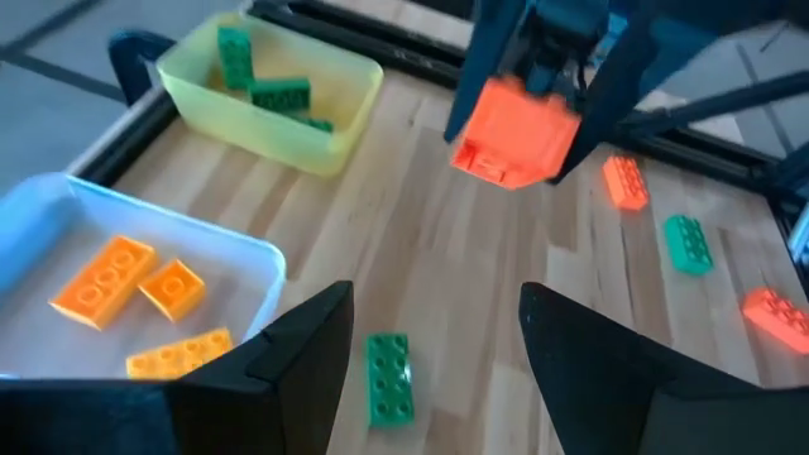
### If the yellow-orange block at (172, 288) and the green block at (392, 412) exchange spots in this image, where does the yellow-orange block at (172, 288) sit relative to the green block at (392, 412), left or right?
Right.

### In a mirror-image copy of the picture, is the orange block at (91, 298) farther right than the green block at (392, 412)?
Yes.

